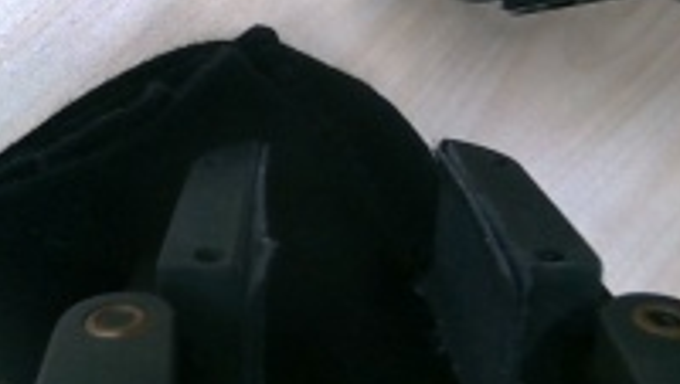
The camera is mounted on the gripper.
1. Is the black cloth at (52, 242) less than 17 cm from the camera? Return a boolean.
True
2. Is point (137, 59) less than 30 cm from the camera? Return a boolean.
True
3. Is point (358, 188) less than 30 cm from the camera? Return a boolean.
True
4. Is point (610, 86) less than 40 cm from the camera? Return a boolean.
True
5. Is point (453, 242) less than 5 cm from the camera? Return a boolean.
False
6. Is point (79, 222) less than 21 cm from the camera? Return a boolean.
True
